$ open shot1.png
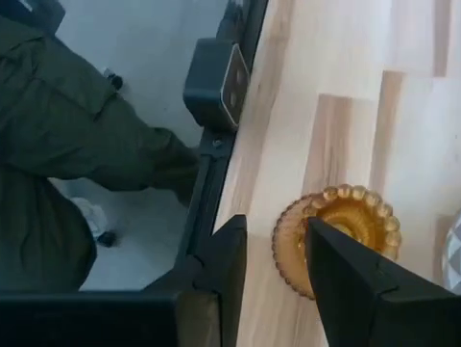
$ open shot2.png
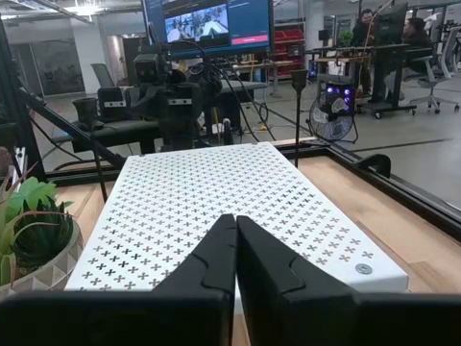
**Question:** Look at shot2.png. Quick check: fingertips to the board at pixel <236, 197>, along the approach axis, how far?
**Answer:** Approx. 0.184 metres

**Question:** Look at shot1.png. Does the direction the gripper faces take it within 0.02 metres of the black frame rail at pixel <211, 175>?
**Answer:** No

